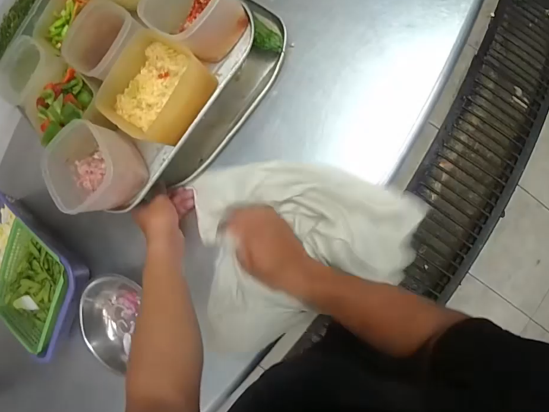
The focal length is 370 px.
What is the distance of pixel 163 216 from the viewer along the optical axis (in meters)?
0.500

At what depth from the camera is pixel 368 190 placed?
1.727 feet

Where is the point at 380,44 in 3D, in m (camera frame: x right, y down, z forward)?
(0.173, -0.249, 0.519)

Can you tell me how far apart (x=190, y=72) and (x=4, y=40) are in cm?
42.3

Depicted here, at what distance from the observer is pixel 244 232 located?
49.4 centimetres

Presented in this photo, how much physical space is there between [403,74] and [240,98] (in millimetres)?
264

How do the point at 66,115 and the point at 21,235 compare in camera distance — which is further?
the point at 21,235

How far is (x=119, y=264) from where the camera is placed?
24.82 inches

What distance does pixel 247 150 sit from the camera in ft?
1.876

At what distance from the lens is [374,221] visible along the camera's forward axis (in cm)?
52.1

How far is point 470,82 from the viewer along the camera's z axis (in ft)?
4.128

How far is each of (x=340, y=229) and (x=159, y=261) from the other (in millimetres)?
251

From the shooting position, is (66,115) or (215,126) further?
(215,126)

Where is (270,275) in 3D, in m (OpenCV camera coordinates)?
(-0.004, 0.093, 0.483)

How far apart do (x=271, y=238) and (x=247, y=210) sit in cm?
5.2

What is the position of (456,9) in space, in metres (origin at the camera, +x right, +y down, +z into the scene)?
(0.313, -0.312, 0.488)

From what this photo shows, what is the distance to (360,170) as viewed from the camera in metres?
0.540

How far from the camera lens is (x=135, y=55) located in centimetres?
42.0

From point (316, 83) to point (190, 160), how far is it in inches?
9.35

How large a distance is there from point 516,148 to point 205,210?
1.283 metres
